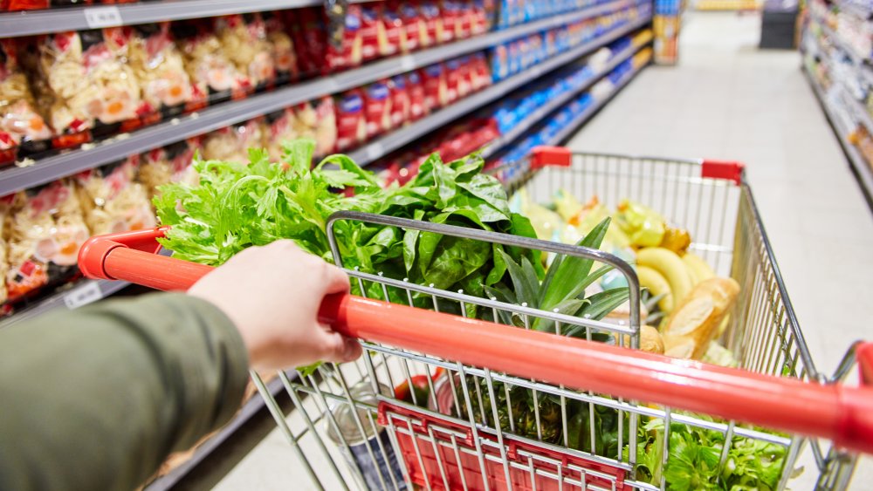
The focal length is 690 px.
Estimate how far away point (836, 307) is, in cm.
162.0
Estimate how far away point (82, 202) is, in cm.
122.1
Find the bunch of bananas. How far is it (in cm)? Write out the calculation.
Pixel: (670, 274)
Endpoints: (636, 269), (714, 276)
Span in the image = sqrt((714 - 636)^2 + (276 - 269)^2) = 78 px
Actual span ≈ 13.8 cm
Depth = focal length * actual span / span in the image = 690 * 13.8 / 78 = 122.1 cm
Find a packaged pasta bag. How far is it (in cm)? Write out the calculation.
Pixel: (44, 238)
Endpoints: (19, 299), (63, 180)
Span in the image = sqrt((63 - 19)^2 + (299 - 180)^2) = 127 px
Actual span ≈ 21.3 cm
Depth = focal length * actual span / span in the image = 690 * 21.3 / 127 = 115.7 cm
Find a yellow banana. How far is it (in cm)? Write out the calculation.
Pixel: (667, 269)
Endpoints: (643, 248), (689, 291)
Span in the image = sqrt((689 - 643)^2 + (291 - 248)^2) = 63 px
Actual span ≈ 11.2 cm
Depth = focal length * actual span / span in the image = 690 * 11.2 / 63 = 122.7 cm
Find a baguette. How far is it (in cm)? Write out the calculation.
Pixel: (699, 317)
Endpoints: (670, 356), (729, 278)
Span in the image = sqrt((729 - 670)^2 + (356 - 278)^2) = 98 px
Actual span ≈ 14.4 cm
Depth = focal length * actual span / span in the image = 690 * 14.4 / 98 = 101.4 cm
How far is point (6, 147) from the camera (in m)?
1.08
